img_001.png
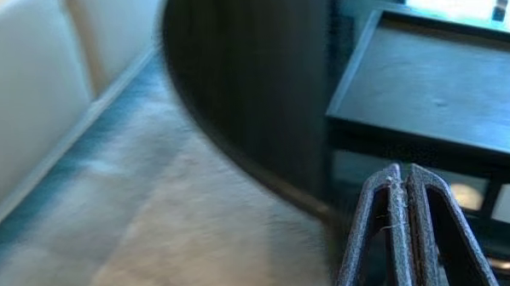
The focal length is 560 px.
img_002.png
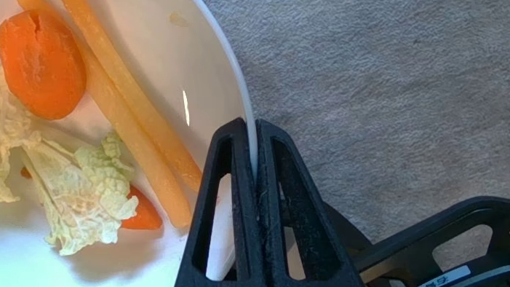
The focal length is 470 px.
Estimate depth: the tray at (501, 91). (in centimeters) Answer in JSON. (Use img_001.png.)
{"result_cm": 62.4}
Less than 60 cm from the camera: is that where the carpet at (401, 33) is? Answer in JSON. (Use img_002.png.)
{"result": false}
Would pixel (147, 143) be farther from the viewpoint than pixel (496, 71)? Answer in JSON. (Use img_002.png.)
{"result": false}
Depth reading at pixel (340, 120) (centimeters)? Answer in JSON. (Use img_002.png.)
{"result_cm": 77.7}
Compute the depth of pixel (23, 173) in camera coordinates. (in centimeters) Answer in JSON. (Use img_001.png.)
{"result_cm": 100.5}
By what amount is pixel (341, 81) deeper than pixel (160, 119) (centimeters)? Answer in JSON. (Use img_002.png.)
{"result_cm": 60.6}
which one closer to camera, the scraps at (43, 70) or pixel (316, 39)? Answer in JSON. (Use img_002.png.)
{"result": "scraps at (43, 70)"}
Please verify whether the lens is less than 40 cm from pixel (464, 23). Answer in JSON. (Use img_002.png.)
{"result": false}
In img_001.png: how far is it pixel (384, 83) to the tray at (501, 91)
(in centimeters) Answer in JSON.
{"result_cm": 13.8}
